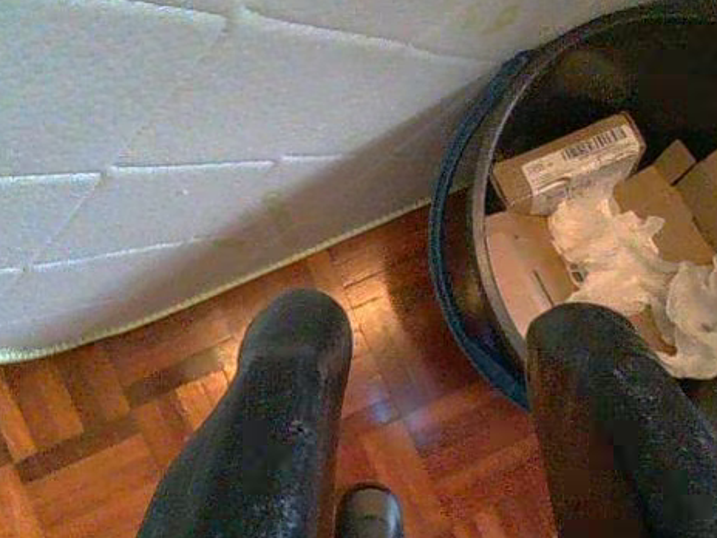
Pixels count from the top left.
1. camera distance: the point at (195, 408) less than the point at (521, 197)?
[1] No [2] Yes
1
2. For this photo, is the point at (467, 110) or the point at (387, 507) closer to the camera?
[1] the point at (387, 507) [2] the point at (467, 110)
2
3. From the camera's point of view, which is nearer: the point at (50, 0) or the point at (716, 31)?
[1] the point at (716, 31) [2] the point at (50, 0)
2
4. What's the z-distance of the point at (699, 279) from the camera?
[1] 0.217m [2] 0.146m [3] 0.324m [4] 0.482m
4
